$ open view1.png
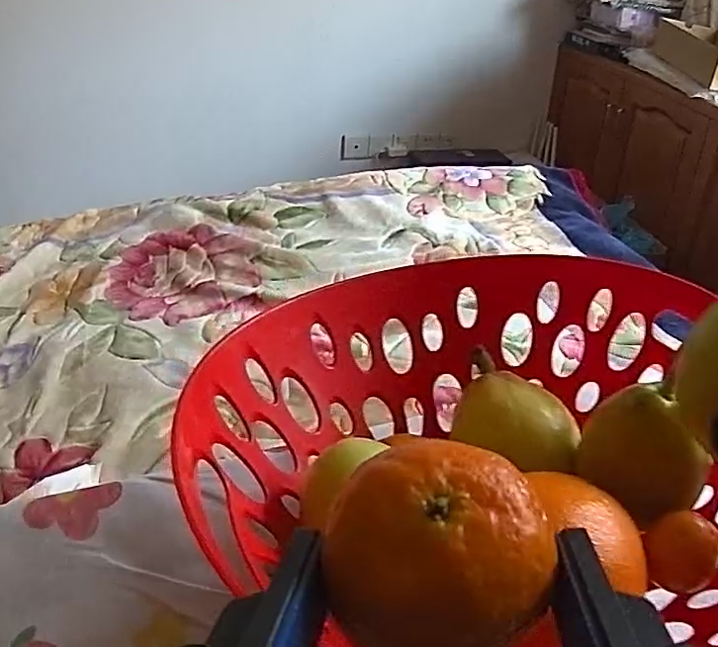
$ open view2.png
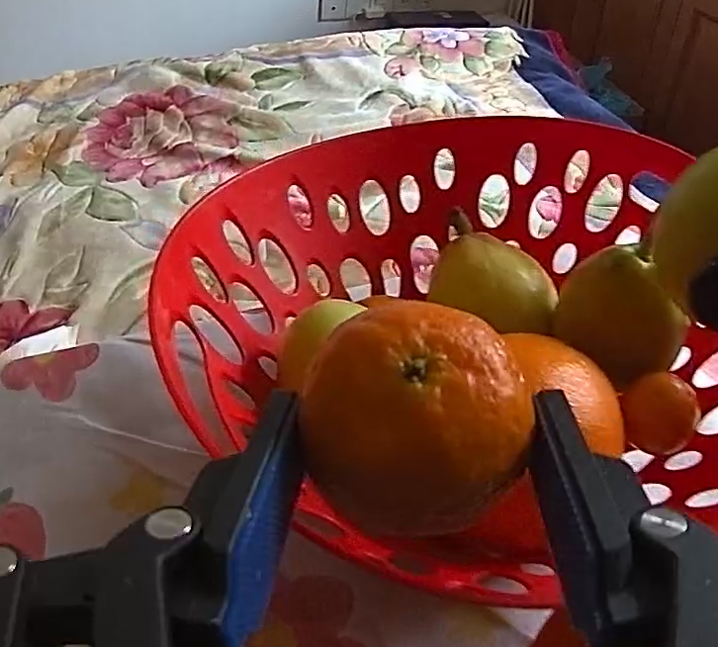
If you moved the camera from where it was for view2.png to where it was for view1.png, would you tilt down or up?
Up.

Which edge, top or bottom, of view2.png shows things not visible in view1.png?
Bottom.

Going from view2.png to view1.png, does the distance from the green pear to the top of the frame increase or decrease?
Increase.

